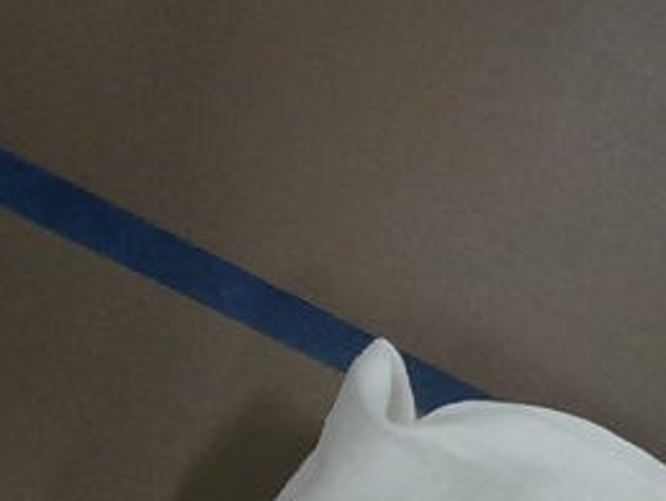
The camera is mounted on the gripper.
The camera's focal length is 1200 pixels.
Does the gap between the lens and point (479, 175) exceed 10 centimetres? Write 1 for yes and 0 for no.
Answer: 1
What depth does the camera see point (24, 8) at, in centimeters? Reply in plain English.
Answer: Along the camera's viewing axis, point (24, 8) is 24.2 centimetres out.
Say whether point (425, 196) is located less than 11 centimetres from the camera that shot this. Write 1 for yes and 0 for no.
Answer: 0
Tell me how far into the scene point (78, 26) sits, measured from the camera. In centimeters, please. Reply in plain English.
Answer: Point (78, 26) lies at roughly 24.5 centimetres from the camera.
Where along the depth axis is point (497, 366), counting from the camera, in centimeters? Reply in plain English.
Answer: Along the camera's viewing axis, point (497, 366) is 25.5 centimetres out.
Guess how far point (325, 296) is from the lens. In centimeters, please. Reply in plain English.
Answer: Relative to the camera, point (325, 296) sits at a depth of 24.8 centimetres.
Depth reading at point (561, 37), in centimeters? Reply in plain English.
Answer: The depth at point (561, 37) is 27.6 centimetres.
